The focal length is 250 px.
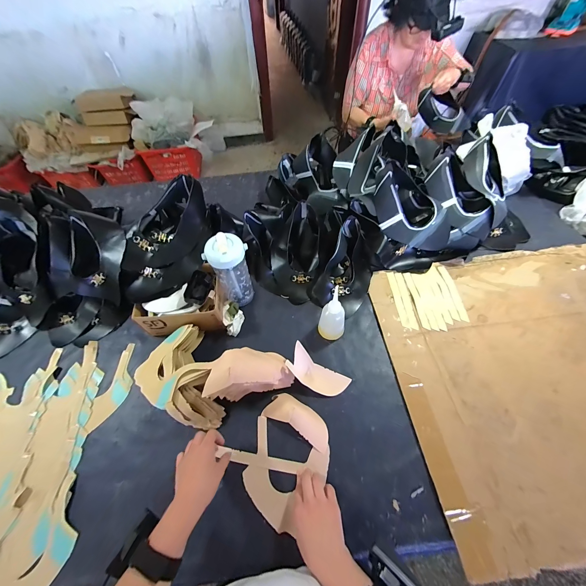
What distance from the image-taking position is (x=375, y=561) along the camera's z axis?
343 mm

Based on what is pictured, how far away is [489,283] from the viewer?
2.304 ft

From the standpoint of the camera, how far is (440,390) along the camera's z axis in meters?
0.552

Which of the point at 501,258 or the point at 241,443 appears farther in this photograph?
the point at 501,258

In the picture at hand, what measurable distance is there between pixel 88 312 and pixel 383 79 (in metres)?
1.411

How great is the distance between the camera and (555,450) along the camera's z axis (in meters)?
0.476

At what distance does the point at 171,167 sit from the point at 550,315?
263.6 centimetres

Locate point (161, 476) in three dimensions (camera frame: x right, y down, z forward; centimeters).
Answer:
(-27.2, 37.8, 51.4)

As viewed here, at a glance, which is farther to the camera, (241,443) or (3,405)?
(3,405)

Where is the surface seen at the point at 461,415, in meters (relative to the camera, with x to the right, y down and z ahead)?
(0.351, 0.256, 0.520)

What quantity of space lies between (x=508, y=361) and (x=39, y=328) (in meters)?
1.222

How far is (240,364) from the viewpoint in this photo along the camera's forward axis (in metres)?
0.499

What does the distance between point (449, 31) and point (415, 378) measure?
1.138m

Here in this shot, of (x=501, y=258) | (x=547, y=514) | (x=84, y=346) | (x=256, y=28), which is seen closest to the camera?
(x=547, y=514)

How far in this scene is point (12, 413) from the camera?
0.580 meters

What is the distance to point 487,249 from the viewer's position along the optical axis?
0.773 meters

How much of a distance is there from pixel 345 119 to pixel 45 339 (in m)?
1.421

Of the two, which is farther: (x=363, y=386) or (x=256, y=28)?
(x=256, y=28)

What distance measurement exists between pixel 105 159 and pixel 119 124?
299 millimetres

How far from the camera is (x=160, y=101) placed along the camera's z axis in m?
2.072

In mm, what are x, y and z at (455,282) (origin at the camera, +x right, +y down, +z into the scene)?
(466, -30, 713)

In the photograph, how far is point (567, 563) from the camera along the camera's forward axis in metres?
0.391

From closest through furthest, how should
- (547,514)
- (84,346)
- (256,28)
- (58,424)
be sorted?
(547,514) < (58,424) < (84,346) < (256,28)
